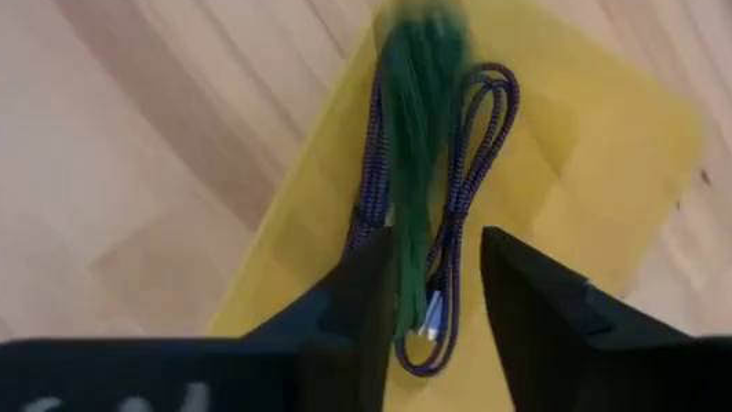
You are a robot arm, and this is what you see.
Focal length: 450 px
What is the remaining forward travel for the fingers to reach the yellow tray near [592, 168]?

About 11.6 cm

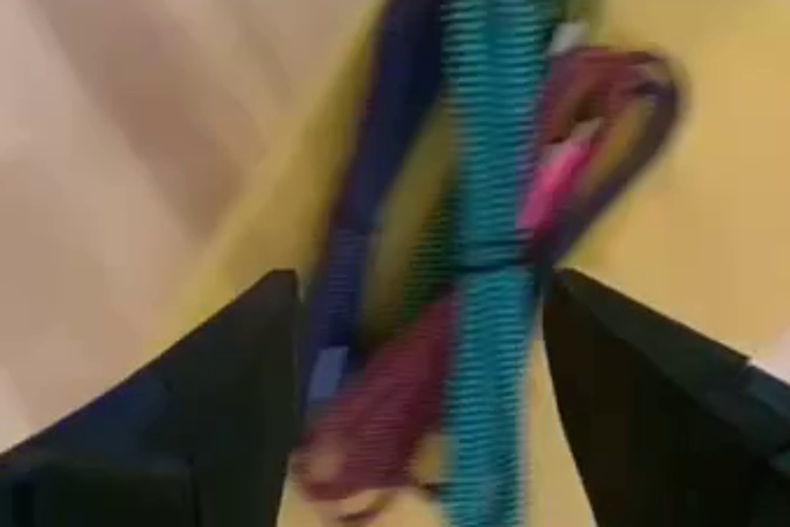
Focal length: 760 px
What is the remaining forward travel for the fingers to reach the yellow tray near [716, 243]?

About 12.7 cm

